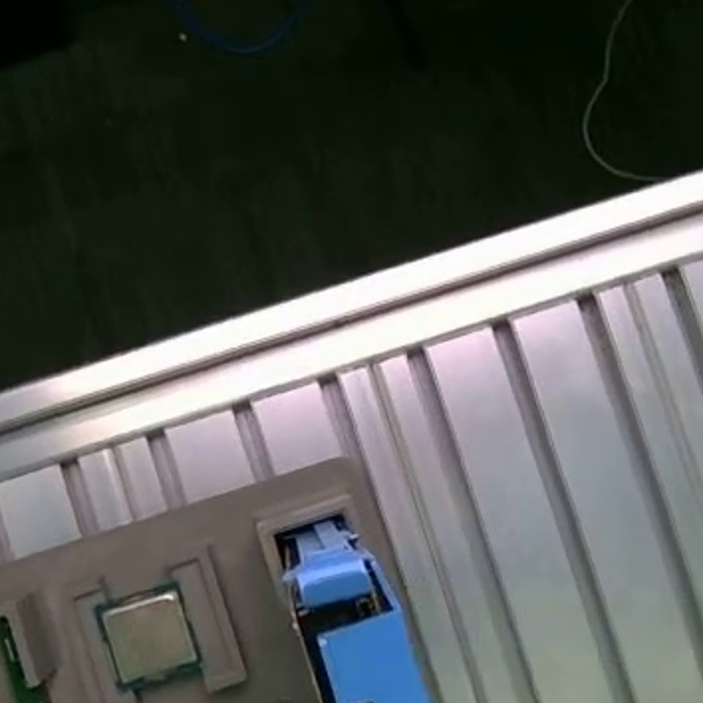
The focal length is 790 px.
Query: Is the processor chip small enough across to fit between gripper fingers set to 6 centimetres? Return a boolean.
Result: True
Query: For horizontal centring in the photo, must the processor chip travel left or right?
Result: right
